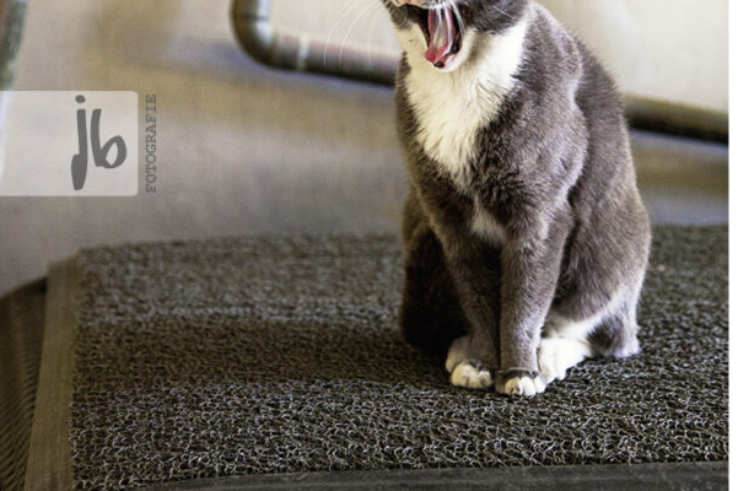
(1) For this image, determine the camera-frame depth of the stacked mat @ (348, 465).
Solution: That's 1.19m.
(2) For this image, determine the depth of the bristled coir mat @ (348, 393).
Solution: That's 1.31m.
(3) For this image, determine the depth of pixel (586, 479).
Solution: That's 1.19m.
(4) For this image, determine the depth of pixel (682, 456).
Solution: That's 1.21m.
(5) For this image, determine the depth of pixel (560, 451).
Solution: That's 1.21m.
